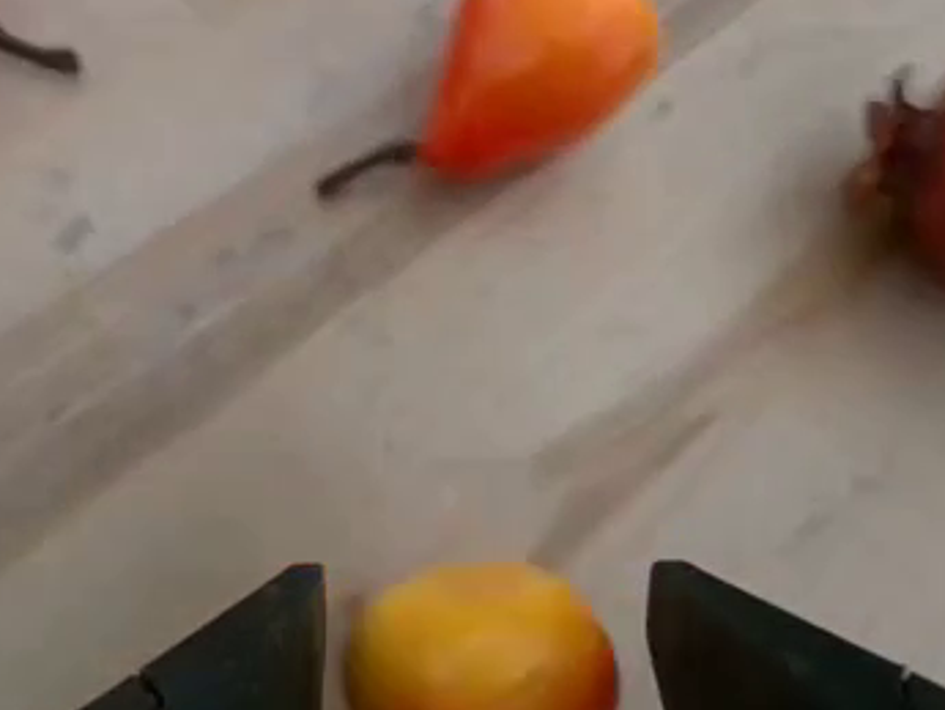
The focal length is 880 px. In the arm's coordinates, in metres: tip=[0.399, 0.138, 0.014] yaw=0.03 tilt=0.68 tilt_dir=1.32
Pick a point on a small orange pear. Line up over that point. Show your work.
Small orange pear: at (477, 694)
Going straight down, the gripper lands at: (487, 596)
Error right in the picture ≈ -0.005 m
Error up in the picture ≈ -0.012 m
Picture right, in the arm's axes = (cos(yaw), sin(yaw)) = (cos(0.03), sin(0.03)) = (1.000, 0.030)
Picture up, in the arm's axes = (-sin(yaw), cos(yaw)) = (-0.030, 1.000)
Move = error right × picture right + error up × picture up = -0.005 × (1.000, 0.030) + (-0.012) × (-0.030, 1.000) = (-0.005, -0.012) m
New position = tip + move = (0.399, 0.138) + (-0.005, -0.012) = (0.394, 0.126) m
Length of the move = √((-0.005)² + (-0.012)²) = 0.013 m
Already lined up (within 0.02 m)? 0.013 < 0.02, so yes
